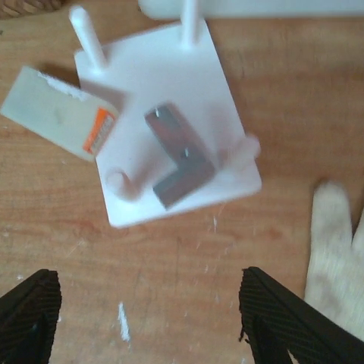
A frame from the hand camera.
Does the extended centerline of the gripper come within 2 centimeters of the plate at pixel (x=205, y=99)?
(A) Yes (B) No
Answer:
B
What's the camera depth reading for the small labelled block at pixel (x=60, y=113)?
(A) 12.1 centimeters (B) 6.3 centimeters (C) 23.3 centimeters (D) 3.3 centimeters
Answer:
C
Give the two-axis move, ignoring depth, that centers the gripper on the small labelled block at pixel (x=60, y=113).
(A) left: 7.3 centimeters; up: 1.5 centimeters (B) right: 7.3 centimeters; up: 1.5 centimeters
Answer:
A
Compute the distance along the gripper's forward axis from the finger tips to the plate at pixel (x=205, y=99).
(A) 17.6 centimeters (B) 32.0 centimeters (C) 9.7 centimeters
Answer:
A
